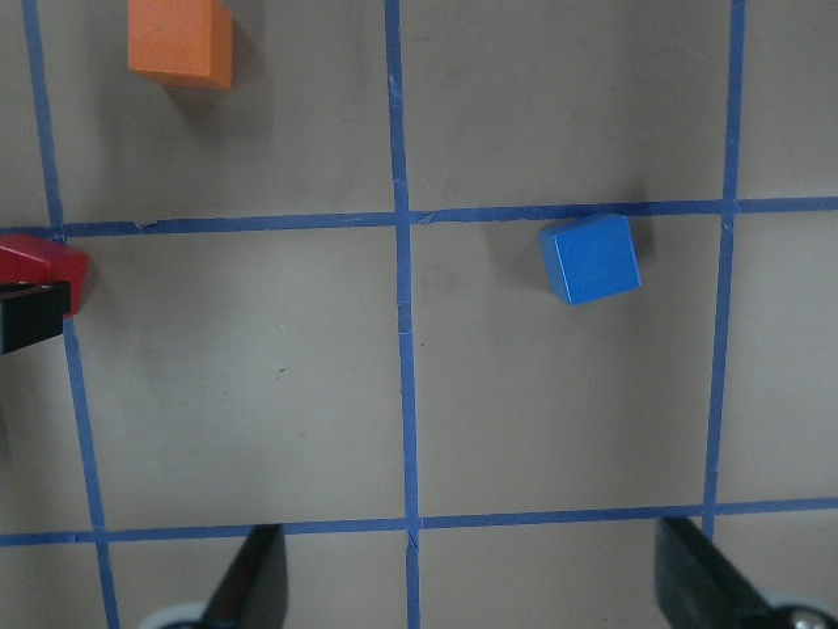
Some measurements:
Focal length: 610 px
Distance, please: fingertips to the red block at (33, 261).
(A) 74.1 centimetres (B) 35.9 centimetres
(B)
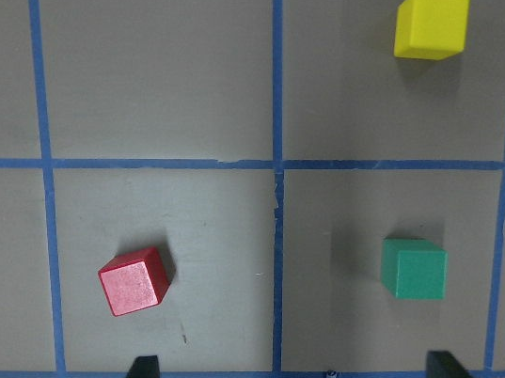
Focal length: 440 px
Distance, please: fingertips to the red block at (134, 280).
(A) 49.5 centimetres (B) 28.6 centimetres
(B)
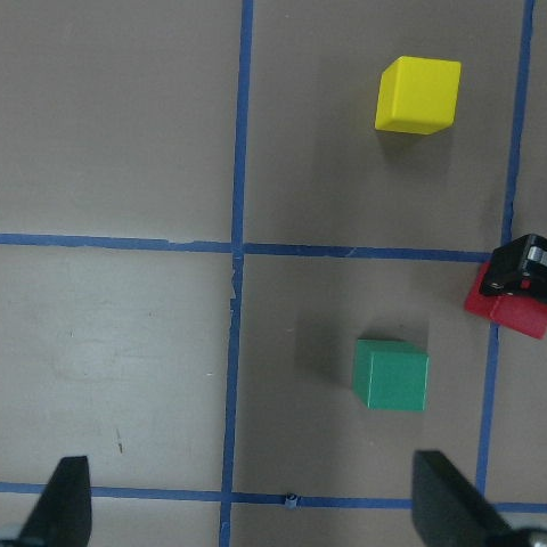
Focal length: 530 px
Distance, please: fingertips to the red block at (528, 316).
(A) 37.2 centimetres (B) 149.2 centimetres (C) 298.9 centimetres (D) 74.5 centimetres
(A)
